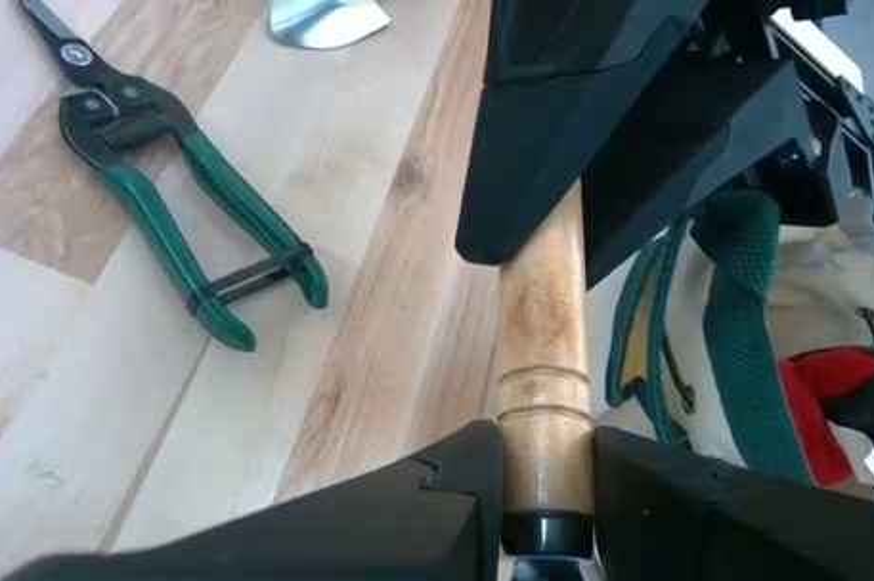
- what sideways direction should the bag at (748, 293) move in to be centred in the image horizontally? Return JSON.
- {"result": "left"}
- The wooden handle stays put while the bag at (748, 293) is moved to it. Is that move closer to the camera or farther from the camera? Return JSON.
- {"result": "closer"}
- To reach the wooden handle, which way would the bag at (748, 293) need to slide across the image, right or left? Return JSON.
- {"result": "left"}
